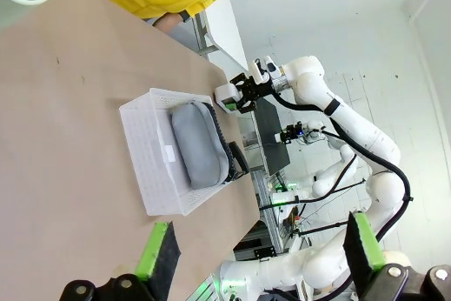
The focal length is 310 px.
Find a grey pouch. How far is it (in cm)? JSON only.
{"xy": [197, 143], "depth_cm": 66.6}
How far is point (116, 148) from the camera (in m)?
0.48
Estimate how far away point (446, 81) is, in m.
2.75
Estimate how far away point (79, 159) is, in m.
0.40
